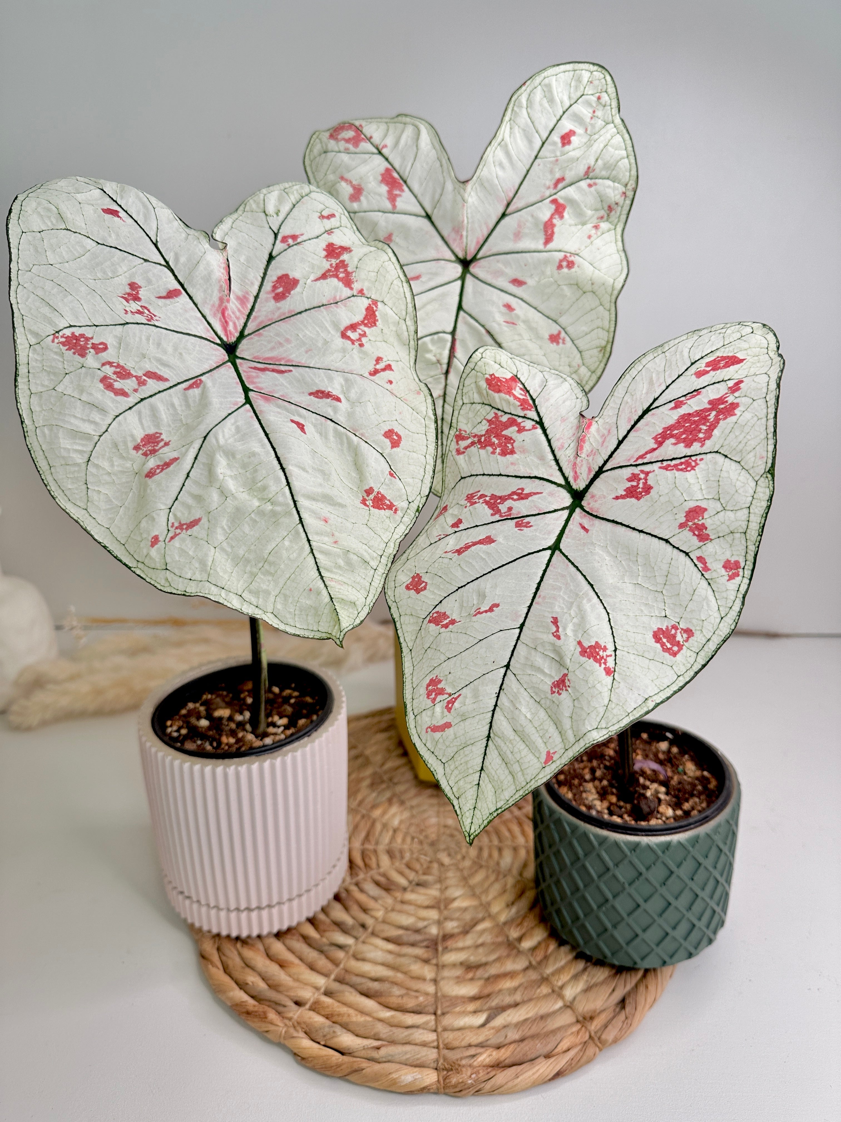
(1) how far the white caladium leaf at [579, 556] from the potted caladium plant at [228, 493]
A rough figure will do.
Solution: approx 19 cm
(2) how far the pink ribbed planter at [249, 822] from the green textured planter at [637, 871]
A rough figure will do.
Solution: approx 25 cm
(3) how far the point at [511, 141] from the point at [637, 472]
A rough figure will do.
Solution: approx 30 cm
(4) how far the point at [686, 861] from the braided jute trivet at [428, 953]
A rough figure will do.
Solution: approx 19 cm
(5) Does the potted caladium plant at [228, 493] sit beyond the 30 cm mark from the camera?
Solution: yes
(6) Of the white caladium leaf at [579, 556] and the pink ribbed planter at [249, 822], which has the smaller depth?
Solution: The white caladium leaf, by the look of it.
